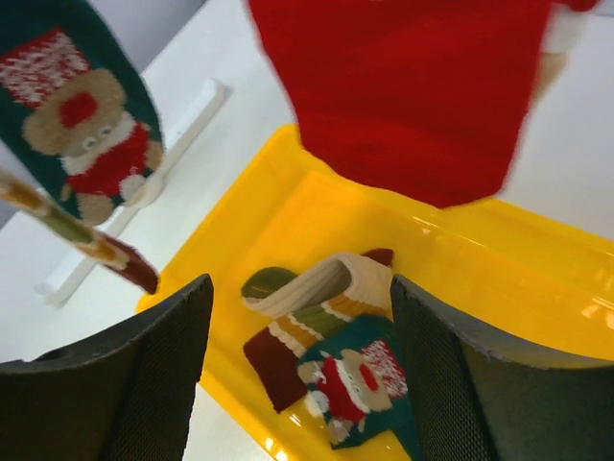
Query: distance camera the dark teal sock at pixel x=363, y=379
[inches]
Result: Somewhere near 11.5in.
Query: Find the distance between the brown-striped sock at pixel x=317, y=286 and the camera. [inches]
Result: 11.9in.
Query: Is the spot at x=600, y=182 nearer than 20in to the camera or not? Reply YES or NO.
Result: YES.
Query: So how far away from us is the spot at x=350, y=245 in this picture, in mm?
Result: That's 373mm.
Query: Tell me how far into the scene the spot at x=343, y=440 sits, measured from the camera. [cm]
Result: Around 28.8cm.
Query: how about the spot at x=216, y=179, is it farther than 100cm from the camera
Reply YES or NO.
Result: NO.
